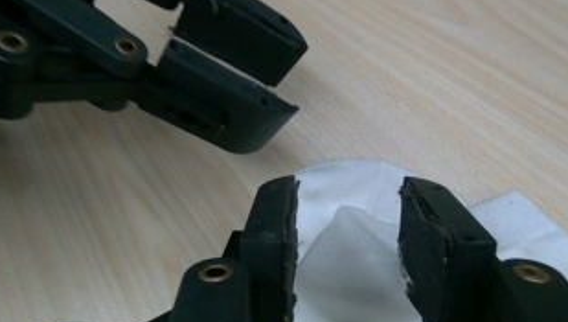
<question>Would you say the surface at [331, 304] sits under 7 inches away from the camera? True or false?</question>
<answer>True</answer>
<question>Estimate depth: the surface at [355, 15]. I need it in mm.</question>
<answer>Around 201 millimetres</answer>
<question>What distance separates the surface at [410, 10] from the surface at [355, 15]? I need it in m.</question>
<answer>Around 0.027 metres</answer>
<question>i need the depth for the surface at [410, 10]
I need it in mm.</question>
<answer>Around 198 millimetres</answer>
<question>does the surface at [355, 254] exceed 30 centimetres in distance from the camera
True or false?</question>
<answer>False</answer>
